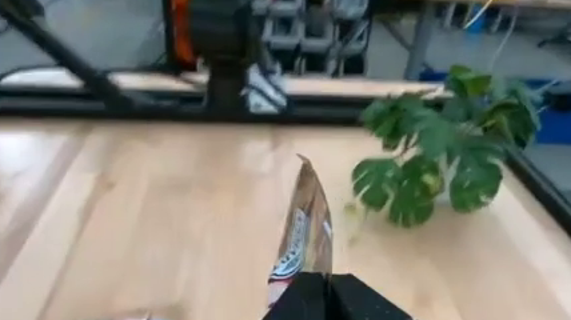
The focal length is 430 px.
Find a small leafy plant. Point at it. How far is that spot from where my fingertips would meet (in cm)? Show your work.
Where the fingertips would meet: pixel (323, 281), depth ≈ 10.9 cm
Small leafy plant: pixel (446, 135), depth ≈ 40.4 cm
Ahead = object depth − fingertip depth = 40.4 − 10.9 = 29.5 cm
Right of the fingertips ≈ 14.4 cm
Down from the fingertips ≈ -8.7 cm
Total distance = √(ahead² + right² + down²) = √(29.5² + 14.4² + (-8.7)²) = 34.0 cm
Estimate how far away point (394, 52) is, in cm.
325.9
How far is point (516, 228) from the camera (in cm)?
44.9
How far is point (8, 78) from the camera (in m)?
0.642
